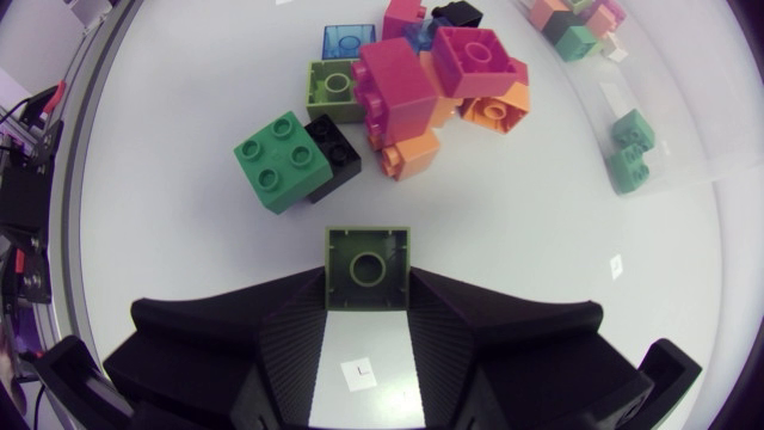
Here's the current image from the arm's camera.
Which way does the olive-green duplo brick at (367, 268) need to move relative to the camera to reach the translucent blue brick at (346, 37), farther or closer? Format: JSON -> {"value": "farther"}
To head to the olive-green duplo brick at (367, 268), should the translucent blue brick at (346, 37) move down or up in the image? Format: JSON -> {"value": "down"}
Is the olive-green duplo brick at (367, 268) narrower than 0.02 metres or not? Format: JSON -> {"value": false}
